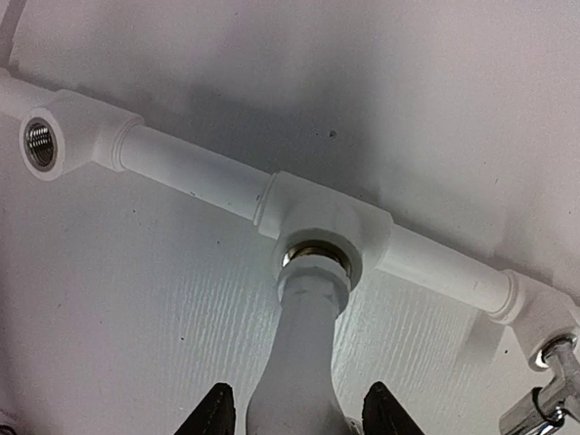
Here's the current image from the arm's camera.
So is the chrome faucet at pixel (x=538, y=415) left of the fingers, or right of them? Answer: right
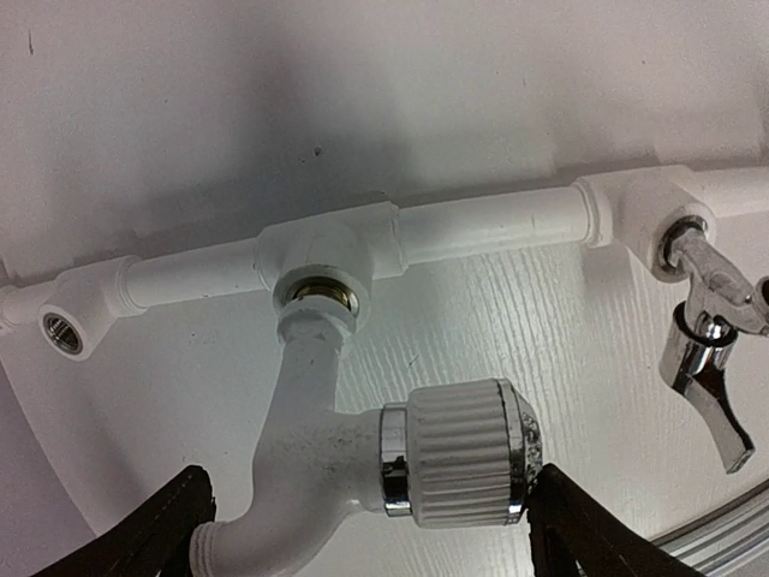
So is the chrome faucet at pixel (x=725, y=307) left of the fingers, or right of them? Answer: right
